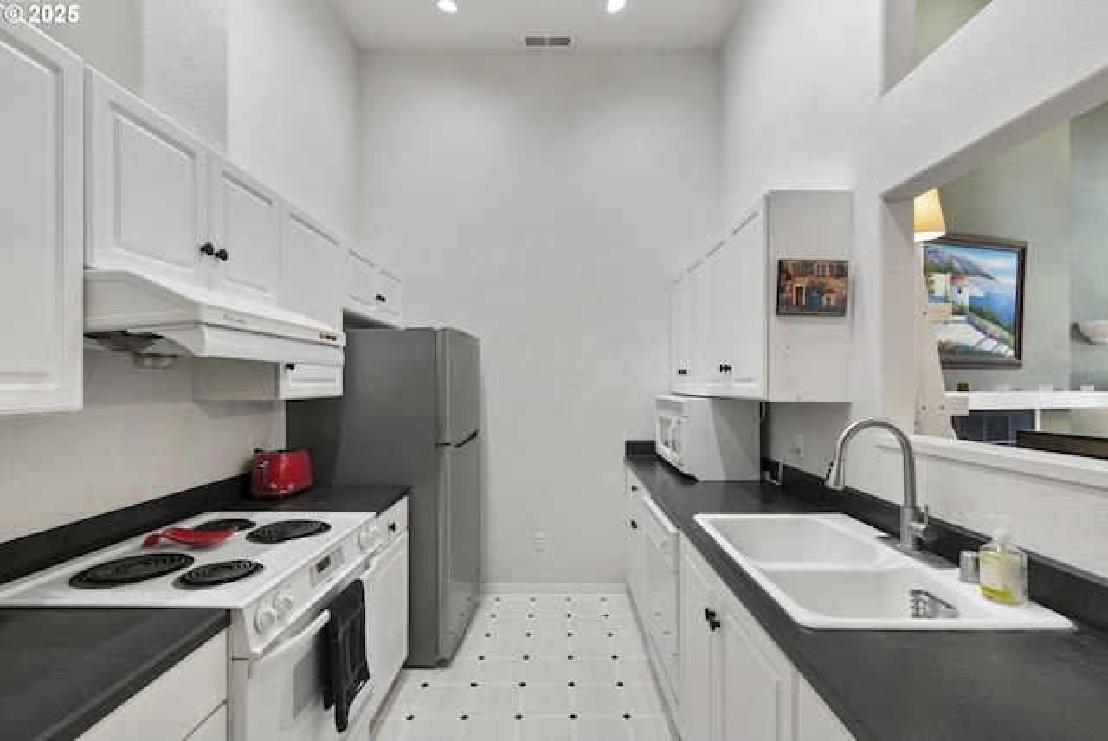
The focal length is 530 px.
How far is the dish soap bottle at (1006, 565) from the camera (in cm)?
119.9
